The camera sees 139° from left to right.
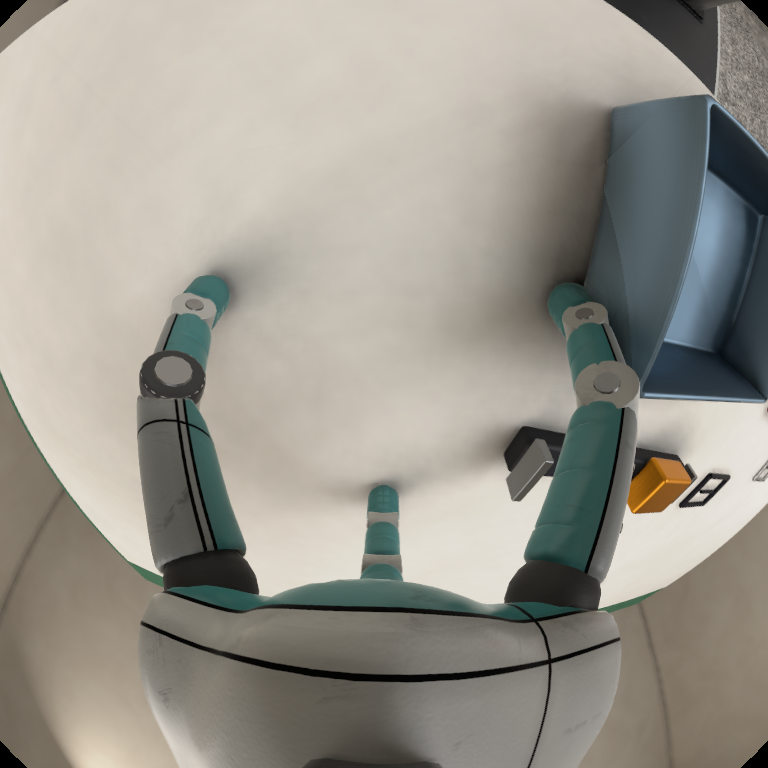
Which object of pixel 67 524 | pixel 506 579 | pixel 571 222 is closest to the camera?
pixel 571 222

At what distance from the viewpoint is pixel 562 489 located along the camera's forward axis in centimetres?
5.4

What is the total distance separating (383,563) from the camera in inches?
4.79

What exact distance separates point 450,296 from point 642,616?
9.230ft

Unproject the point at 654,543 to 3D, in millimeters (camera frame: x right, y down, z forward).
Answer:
(374, 221, 283)

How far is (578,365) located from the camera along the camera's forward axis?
0.077 meters

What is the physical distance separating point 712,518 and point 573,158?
58.2 centimetres

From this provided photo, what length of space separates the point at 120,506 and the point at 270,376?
300 mm

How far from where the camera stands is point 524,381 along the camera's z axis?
0.137m

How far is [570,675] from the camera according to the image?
23 millimetres

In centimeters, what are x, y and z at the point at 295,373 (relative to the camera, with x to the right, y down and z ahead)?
(-4.0, -0.5, 13.8)

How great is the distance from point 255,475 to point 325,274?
137mm

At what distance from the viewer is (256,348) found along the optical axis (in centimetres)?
13.1

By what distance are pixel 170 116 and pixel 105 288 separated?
90mm

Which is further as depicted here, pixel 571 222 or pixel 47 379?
pixel 47 379

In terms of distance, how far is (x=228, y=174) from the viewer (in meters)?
0.088

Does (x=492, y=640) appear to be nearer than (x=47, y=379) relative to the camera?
Yes

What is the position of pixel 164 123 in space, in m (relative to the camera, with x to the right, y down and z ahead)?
(-0.086, -0.102, 0.071)

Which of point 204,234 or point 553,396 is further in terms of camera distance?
point 553,396

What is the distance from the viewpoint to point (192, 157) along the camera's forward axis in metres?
0.082

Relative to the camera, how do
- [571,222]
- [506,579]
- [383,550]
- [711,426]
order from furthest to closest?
1. [506,579]
2. [711,426]
3. [383,550]
4. [571,222]

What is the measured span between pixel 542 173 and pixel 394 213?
0.057 metres

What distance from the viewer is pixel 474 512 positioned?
0.201 metres
